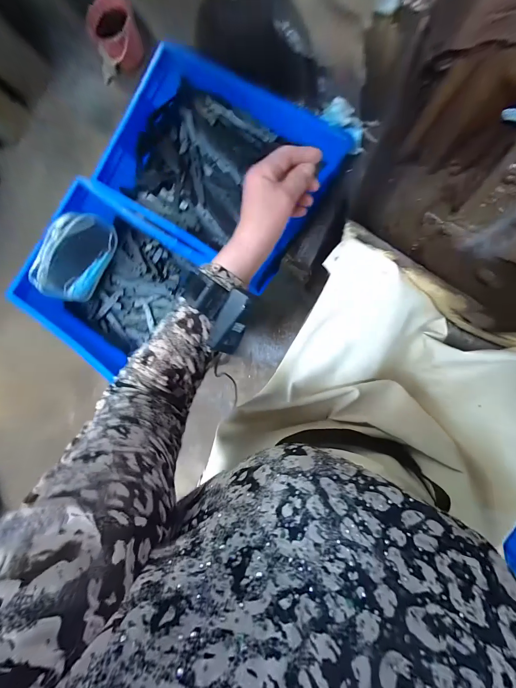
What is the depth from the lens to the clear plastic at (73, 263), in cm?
61.3
